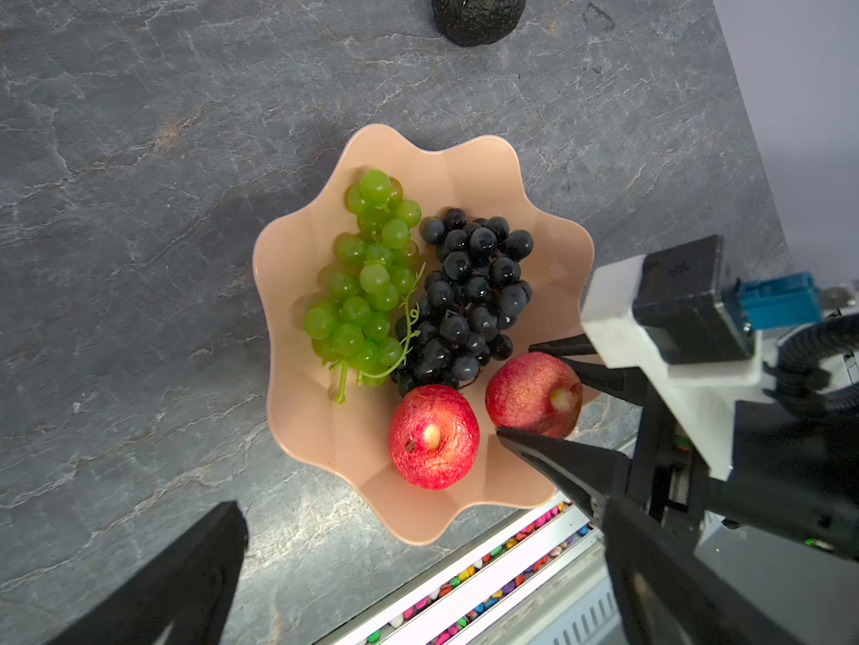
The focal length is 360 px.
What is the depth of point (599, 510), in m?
0.187
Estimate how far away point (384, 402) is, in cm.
26.2
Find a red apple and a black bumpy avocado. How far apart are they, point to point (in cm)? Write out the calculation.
Red apple: at (432, 433), depth ≈ 21.3 cm
Black bumpy avocado: at (475, 23), depth ≈ 30.8 cm
Gap in the image plane ≈ 30.0 cm
Depth gap = 30.8 - 21.3 = 9.5 cm
Distance = √(gap in the image plane² + depth gap²) = √(30.0² + 9.5²) = 31.5 cm
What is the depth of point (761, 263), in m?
0.471
